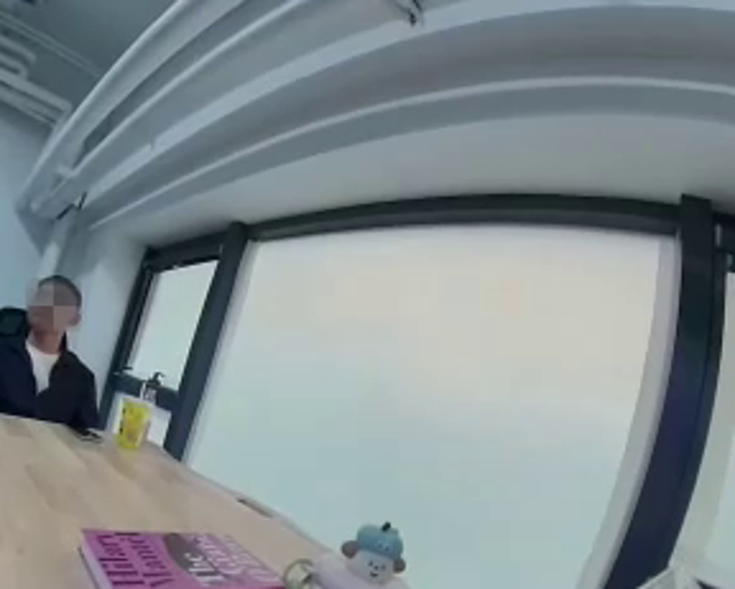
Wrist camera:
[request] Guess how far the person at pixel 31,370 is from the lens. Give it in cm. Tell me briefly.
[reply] I'd estimate 91.9 cm.
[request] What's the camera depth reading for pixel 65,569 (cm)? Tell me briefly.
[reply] 25.3 cm, roughly.
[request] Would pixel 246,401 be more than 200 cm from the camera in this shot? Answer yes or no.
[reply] no
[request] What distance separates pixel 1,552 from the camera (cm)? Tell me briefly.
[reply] The camera is 22.5 cm from pixel 1,552.
